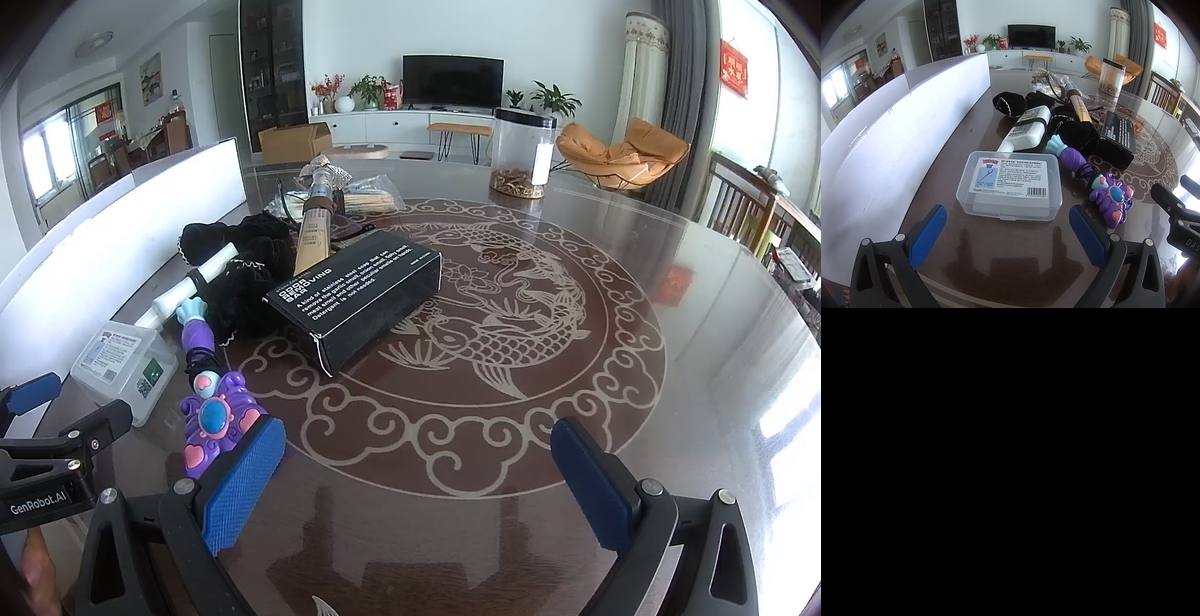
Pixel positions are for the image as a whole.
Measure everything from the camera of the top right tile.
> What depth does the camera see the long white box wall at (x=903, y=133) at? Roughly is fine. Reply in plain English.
Maybe 0.13 m.
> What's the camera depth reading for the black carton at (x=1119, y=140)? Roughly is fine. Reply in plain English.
The black carton at (x=1119, y=140) sits about 0.16 m away.
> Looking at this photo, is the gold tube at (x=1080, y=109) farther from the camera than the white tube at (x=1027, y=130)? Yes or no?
yes
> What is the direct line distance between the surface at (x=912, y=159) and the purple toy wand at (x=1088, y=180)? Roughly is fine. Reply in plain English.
0.21 m
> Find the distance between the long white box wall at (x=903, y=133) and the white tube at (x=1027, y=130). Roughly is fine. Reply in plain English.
Somewhere around 0.15 m.
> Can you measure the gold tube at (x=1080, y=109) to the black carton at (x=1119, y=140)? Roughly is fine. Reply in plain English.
Looks like 0.09 m.
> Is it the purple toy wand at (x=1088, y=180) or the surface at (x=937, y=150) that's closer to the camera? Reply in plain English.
The purple toy wand at (x=1088, y=180) is closer.
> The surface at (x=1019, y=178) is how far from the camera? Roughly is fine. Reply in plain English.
About 0.13 m from the camera.
